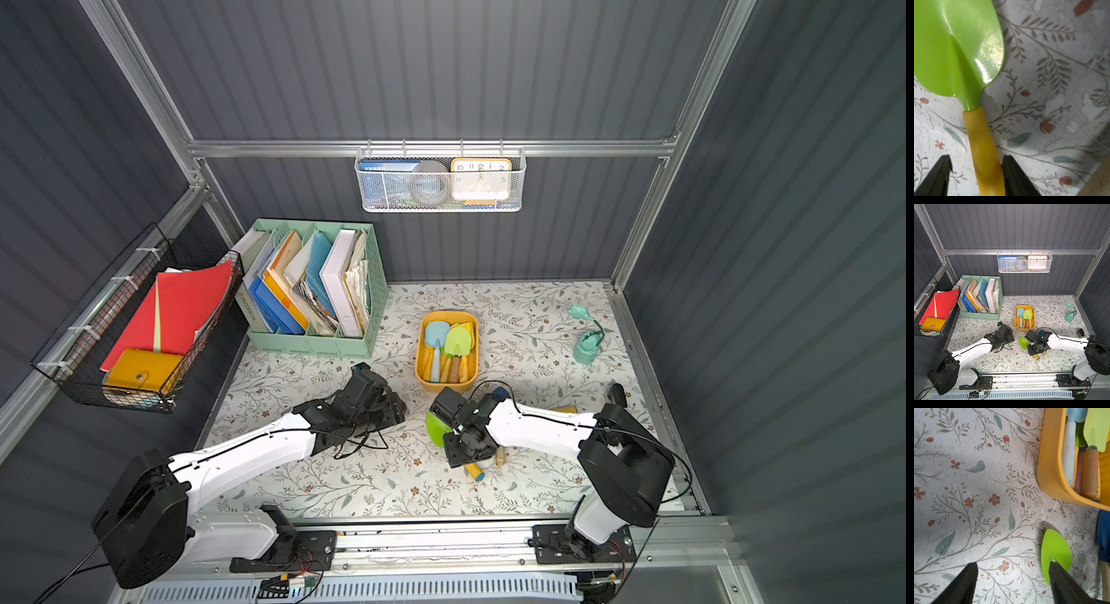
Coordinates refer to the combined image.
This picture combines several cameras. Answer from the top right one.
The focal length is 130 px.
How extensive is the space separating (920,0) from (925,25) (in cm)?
1.4

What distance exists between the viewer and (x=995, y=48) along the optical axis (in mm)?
87

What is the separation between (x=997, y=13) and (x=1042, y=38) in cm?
3.6

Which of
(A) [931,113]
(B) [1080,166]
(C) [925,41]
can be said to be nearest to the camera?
(C) [925,41]

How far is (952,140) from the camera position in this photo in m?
0.115

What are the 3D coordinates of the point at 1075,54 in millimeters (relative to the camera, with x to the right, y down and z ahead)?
(42, -28, 101)

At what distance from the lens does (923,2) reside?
0.067 m

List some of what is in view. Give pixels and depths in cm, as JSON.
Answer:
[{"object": "green-bladed shovel", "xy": [947, 38], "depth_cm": 8.1}]

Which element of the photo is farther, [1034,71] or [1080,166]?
[1080,166]

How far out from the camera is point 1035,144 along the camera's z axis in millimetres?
123

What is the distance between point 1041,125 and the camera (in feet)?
0.384

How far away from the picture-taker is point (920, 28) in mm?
72

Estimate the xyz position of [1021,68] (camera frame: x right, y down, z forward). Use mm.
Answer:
(6, -21, 100)

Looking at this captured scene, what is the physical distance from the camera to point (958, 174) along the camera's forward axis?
0.130 m

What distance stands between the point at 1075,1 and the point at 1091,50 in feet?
0.104

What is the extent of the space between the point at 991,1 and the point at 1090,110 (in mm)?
104

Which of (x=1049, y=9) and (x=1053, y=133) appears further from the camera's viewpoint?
(x=1053, y=133)

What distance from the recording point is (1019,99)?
0.108 metres
